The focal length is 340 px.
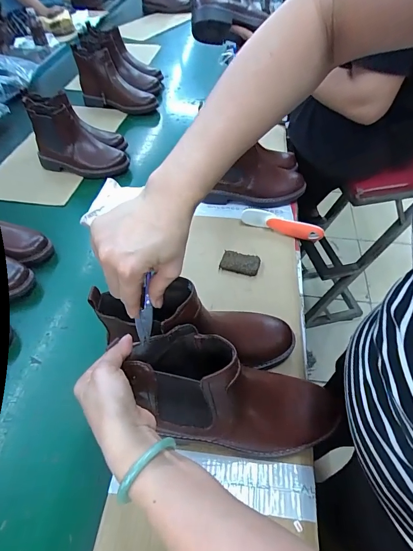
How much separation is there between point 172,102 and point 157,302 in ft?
3.358

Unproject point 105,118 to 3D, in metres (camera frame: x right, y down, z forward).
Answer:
(-0.327, -0.508, 1.100)

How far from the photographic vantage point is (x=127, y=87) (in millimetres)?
1072

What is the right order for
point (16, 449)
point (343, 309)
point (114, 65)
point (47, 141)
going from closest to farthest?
point (16, 449) < point (47, 141) < point (114, 65) < point (343, 309)

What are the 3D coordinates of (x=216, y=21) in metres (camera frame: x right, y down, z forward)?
(0.022, -0.562, 0.754)

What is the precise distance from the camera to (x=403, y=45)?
0.905 ft

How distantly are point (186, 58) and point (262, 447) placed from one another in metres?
1.548

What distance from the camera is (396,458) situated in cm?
29.9

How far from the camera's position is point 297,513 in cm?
39.6

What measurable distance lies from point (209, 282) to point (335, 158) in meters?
0.517

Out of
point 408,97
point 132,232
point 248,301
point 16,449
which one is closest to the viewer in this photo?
point 132,232

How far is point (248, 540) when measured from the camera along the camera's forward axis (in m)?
0.230

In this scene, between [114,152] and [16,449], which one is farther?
[114,152]

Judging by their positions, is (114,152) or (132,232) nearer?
(132,232)

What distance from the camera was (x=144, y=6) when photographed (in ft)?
6.058

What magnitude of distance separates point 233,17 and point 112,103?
0.499 m

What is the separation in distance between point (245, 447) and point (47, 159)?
0.833 metres

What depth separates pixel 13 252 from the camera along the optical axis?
0.655m

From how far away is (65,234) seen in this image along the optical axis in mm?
755

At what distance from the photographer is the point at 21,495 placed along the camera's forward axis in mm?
434

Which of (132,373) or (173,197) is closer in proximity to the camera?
(173,197)

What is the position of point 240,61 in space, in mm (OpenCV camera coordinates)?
(29, -183, 291)
